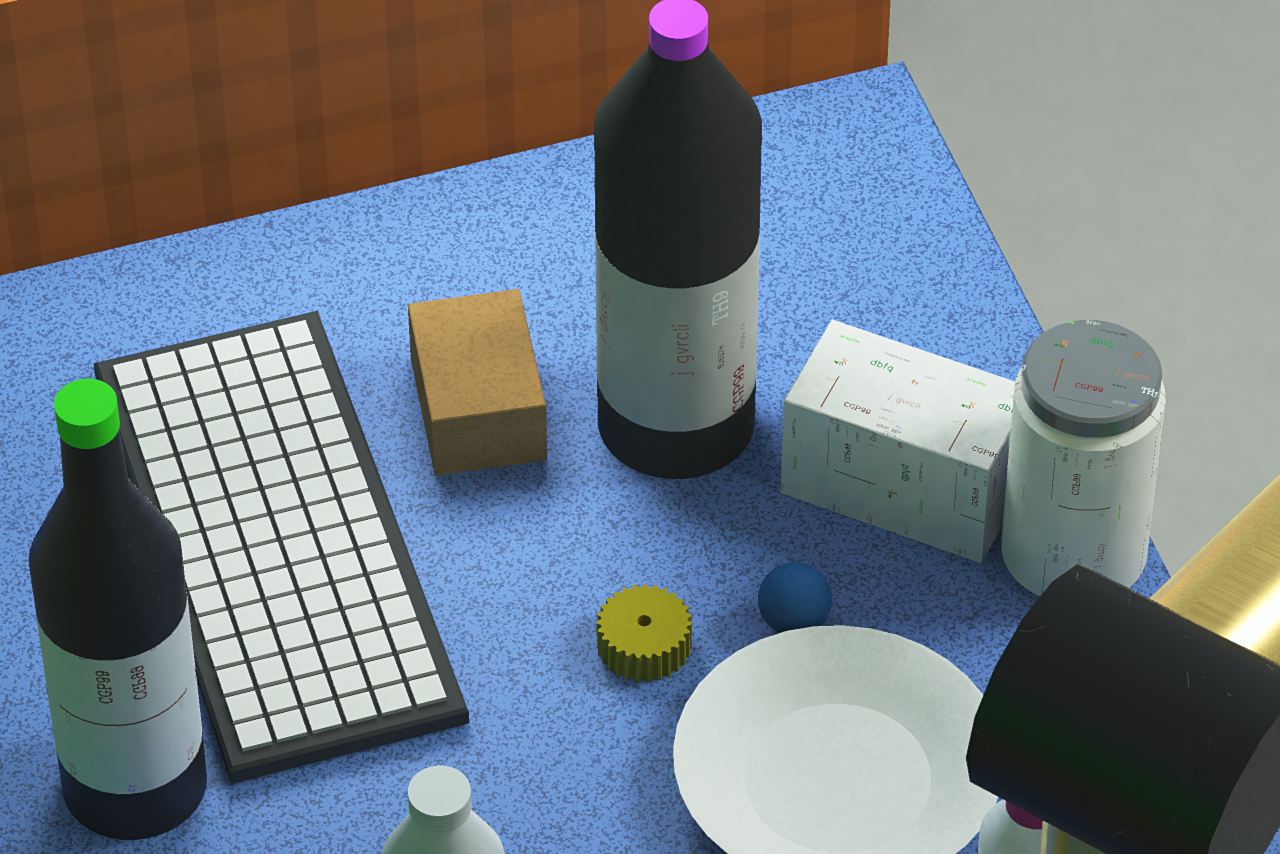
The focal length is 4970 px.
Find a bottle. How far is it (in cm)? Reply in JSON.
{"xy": [115, 635], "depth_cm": 245.2}
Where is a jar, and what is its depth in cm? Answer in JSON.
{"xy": [1083, 454], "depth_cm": 258.1}
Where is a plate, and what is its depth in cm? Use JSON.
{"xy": [832, 747], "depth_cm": 261.3}
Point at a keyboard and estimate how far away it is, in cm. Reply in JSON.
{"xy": [283, 548], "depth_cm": 269.0}
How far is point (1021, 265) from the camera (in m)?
3.93
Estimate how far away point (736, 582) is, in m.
2.69
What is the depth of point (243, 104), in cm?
287.8
